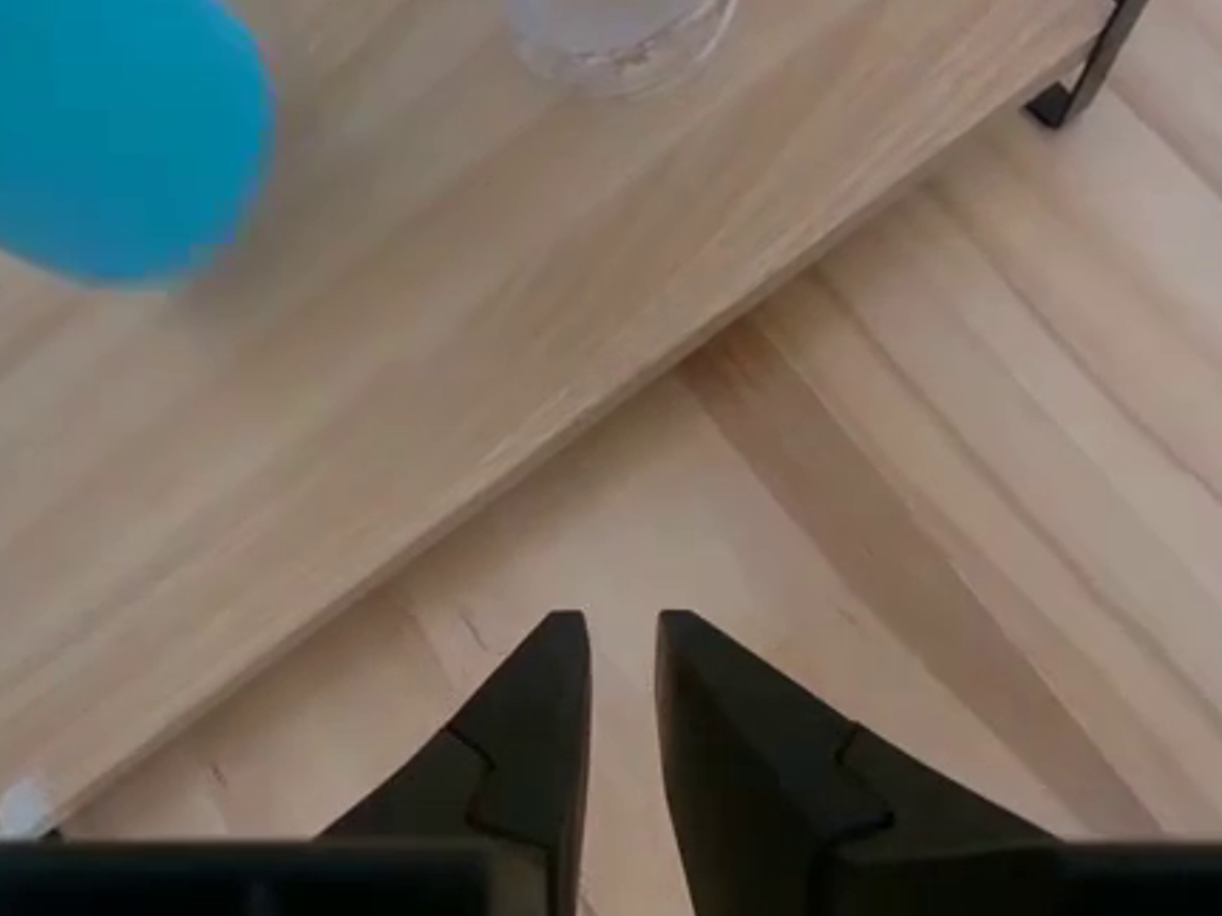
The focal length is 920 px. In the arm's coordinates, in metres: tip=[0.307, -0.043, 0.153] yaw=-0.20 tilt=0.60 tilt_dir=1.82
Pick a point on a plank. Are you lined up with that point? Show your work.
Plank: at (114, 477)
Going straight down, the gripper lands at: (756, 652)
Gap right in the picture ≈ -0.185 m
Gap up in the picture ≈ 0.053 m
Picture right, in the arm's axes = (cos(yaw), sin(yaw)) = (cos(-0.20), sin(-0.20)) = (0.980, -0.199)
Picture up, in the arm's axes = (-sin(yaw), cos(yaw)) = (0.199, 0.980)
Move = gap right × picture right + gap up × picture up = -0.185 × (0.980, -0.199) + 0.053 × (0.199, 0.980) = (-0.171, 0.089) m
Goal = tip + move = (0.307, -0.043) + (-0.171, 0.089) = (0.136, 0.046) m
Distance to move = √((-0.171)² + 0.089²) = 0.193 m
Lined up (within 0.02 m)? 0.193 ≥ 0.02, so no
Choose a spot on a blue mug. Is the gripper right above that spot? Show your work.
Blue mug: at (38, 100)
Going straight down, the gripper lands at: (756, 652)
Gap right in the picture ≈ -0.120 m
Gap up in the picture ≈ 0.106 m
Picture right, in the arm's axes = (cos(yaw), sin(yaw)) = (cos(-0.20), sin(-0.20)) = (0.980, -0.199)
Picture up, in the arm's axes = (-sin(yaw), cos(yaw)) = (0.199, 0.980)
Move = gap right × picture right + gap up × picture up = -0.120 × (0.980, -0.199) + 0.106 × (0.199, 0.980) = (-0.097, 0.128) m
Goal = tip + move = (0.307, -0.043) + (-0.097, 0.128) = (0.210, 0.085) m
Distance to move = √((-0.097)² + 0.128²) = 0.161 m
Lined up (within 0.02 m)? 0.161 ≥ 0.02, so no
